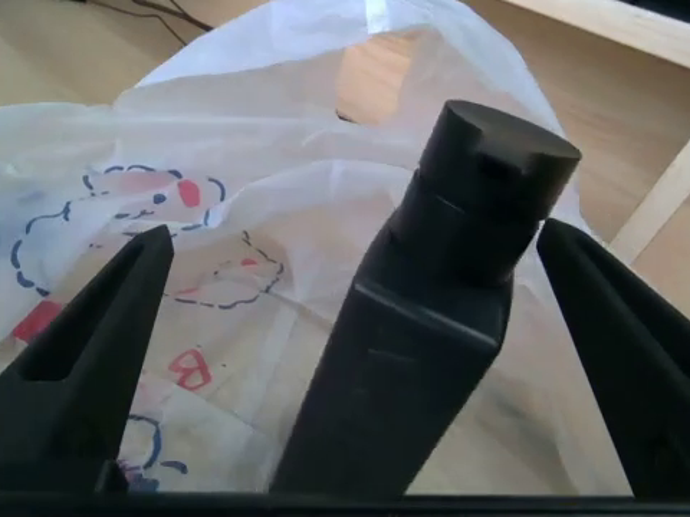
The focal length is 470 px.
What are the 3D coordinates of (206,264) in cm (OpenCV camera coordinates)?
(-6.5, 0.3, 21.8)

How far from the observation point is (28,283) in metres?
0.16

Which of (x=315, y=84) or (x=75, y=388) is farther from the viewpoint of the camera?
(x=315, y=84)

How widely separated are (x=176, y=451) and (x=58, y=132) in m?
0.13

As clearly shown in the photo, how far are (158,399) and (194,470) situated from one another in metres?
0.03

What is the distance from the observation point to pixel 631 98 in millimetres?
333

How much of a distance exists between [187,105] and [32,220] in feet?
0.25

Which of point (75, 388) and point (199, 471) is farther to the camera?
point (199, 471)

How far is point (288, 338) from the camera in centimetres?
21.6

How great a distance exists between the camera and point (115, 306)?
0.09 m

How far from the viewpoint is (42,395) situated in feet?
0.22

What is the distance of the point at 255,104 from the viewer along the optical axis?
0.660 feet

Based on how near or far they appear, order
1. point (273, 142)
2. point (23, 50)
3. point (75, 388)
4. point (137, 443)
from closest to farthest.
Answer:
1. point (75, 388)
2. point (137, 443)
3. point (273, 142)
4. point (23, 50)

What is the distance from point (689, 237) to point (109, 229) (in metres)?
0.39

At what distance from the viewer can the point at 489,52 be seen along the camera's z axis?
0.19m

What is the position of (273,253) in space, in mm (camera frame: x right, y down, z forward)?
(-36, -3, 237)

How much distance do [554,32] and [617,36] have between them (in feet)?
0.29

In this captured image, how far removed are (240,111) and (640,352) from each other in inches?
6.81

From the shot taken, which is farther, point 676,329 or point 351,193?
point 351,193

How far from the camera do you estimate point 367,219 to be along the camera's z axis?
0.750 feet

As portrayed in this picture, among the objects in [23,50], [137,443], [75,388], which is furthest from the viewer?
[23,50]

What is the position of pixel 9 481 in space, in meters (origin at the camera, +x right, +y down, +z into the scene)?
(-0.042, 0.028, 0.057)

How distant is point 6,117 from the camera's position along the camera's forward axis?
0.17 metres
